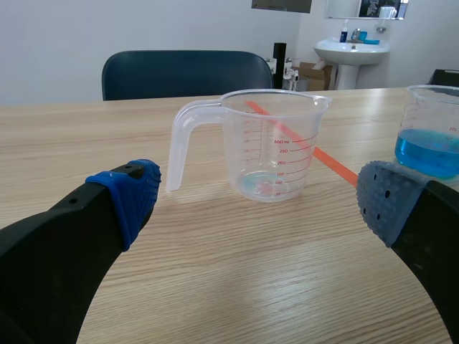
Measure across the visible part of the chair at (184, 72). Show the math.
True size: about 42.7 cm
Endpoints: (102, 76), (269, 68)
Size in the image = sqrt((269 - 102)^2 + (76 - 68)^2) = 167 px
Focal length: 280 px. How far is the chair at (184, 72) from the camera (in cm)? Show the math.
Depth = focal length * true size / size in the image = 280 * 42.7 / 167 = 71.6 cm
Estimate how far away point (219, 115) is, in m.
0.226
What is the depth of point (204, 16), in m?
1.987
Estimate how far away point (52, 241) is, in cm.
6.9
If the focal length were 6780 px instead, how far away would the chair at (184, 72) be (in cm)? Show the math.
Depth = focal length * true size / size in the image = 6780 * 42.7 / 167 = 1733.6 cm
